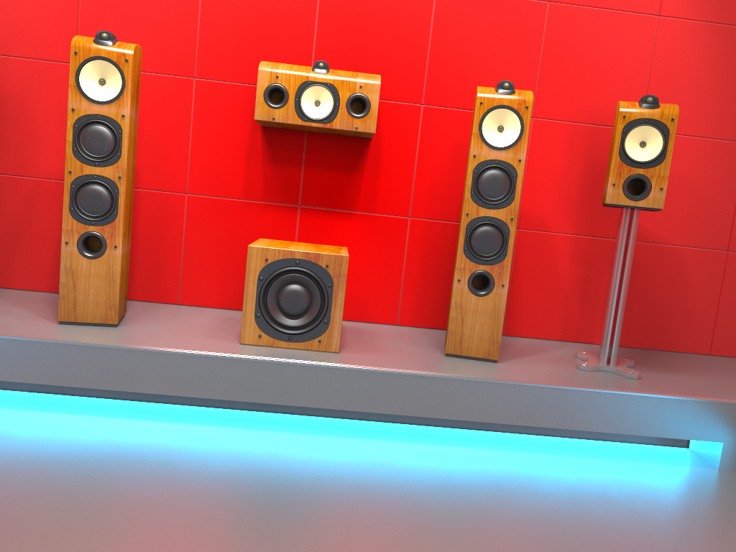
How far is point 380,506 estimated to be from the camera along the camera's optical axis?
172 centimetres

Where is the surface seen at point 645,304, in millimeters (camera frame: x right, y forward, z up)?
(1299, 2989, -133)

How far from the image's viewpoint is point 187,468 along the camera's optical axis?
1829 mm

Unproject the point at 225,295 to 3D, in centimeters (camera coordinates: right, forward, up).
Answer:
(-65, 288, -9)

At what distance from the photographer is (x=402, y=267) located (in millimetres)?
2908

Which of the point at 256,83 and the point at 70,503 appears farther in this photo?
the point at 256,83

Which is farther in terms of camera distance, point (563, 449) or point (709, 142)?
point (709, 142)

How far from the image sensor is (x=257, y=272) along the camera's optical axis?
227 cm

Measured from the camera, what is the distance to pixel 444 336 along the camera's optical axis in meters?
2.81

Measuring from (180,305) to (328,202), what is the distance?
815mm

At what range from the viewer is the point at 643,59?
9.33ft

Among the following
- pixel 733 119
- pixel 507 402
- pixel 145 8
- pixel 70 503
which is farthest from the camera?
pixel 733 119

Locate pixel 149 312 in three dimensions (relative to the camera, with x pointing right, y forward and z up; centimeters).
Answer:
(-92, 267, -15)

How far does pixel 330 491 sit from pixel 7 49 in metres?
2.31

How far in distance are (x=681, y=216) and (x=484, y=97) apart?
125cm

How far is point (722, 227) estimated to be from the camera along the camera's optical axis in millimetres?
2960

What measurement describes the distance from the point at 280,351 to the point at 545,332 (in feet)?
4.42

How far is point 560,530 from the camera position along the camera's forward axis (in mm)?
1701

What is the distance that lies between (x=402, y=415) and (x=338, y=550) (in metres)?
0.73

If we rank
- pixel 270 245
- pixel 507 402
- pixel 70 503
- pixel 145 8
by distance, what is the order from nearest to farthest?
pixel 70 503 < pixel 507 402 < pixel 270 245 < pixel 145 8

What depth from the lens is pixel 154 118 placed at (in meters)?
2.77

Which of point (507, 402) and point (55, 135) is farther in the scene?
point (55, 135)

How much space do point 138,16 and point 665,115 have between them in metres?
2.16
